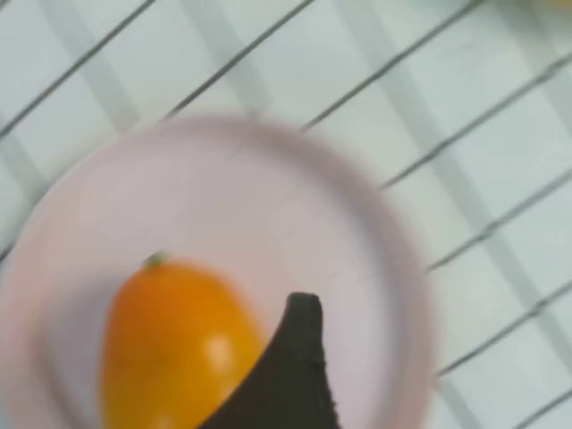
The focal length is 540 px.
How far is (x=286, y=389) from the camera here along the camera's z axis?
7.8 cm

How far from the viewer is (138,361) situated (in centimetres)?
19.5

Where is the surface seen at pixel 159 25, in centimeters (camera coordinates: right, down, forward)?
(-5.1, -8.2, 22.7)

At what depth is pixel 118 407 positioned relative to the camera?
198mm

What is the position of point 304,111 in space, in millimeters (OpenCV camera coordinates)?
(9, -46, 223)

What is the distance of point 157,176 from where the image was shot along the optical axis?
23.1 centimetres

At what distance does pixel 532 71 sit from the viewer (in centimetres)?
21.0

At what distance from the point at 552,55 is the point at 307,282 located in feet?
0.433

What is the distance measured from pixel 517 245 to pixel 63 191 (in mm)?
188

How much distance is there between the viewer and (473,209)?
8.58 inches

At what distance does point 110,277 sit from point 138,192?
4.1cm

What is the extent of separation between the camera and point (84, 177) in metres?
0.230

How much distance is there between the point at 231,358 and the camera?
19.5cm

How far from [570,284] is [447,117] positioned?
8.3cm

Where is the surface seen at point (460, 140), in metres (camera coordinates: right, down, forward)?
(0.071, -0.032, 0.216)

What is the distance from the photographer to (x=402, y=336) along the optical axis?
230 millimetres

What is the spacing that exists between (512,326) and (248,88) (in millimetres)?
146

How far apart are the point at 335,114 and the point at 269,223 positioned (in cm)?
5.4
